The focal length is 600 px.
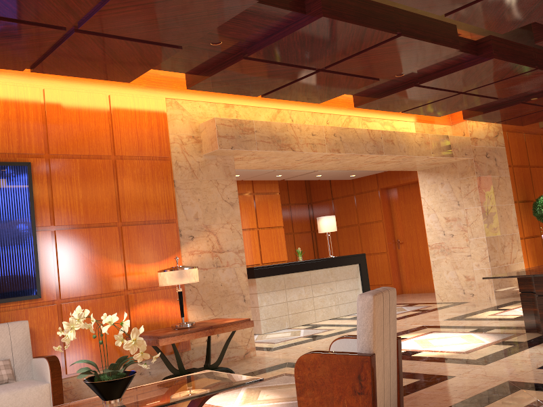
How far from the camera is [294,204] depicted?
54.7 ft

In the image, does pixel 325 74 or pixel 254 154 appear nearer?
pixel 325 74

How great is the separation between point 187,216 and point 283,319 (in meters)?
3.68

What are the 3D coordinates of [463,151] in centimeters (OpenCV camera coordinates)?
(367, -101, 1160)

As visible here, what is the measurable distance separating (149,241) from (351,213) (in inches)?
369

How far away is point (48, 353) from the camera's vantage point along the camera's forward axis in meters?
6.24

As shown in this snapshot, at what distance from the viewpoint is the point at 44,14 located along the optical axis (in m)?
4.45

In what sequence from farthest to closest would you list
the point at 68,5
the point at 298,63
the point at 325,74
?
the point at 325,74 → the point at 298,63 → the point at 68,5

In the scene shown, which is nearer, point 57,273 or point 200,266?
point 57,273

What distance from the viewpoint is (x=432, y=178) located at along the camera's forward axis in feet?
41.0

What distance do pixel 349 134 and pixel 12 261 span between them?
541 centimetres

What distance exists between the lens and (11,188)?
20.3 ft

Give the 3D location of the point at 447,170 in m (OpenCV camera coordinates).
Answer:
(3.55, -0.68, 12.22)

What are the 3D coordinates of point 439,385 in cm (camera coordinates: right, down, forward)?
(146, 159, 530)

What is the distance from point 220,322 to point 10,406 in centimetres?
244

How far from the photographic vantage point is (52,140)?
660 cm

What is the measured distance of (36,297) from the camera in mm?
6183

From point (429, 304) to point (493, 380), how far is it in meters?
6.86

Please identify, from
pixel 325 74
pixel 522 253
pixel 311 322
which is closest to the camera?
pixel 325 74

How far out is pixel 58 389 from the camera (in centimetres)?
552

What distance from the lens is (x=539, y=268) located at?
7733 mm

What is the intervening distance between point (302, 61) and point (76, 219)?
3.04 metres
